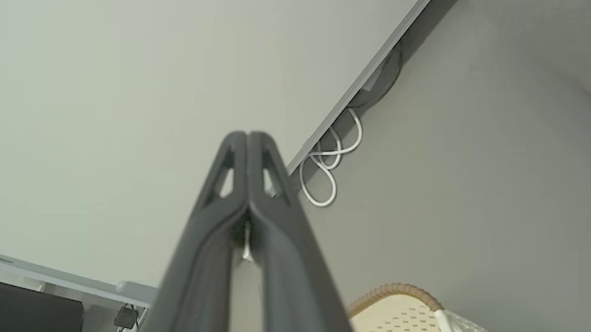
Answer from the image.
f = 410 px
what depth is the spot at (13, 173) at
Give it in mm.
approx. 702 millimeters
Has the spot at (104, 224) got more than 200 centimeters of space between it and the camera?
no
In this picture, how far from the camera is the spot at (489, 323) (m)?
approx. 0.526 meters
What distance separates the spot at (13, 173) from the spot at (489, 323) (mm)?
approx. 782 millimeters
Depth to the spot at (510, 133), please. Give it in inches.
approx. 23.2 inches
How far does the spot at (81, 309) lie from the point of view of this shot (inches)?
approx. 80.7 inches
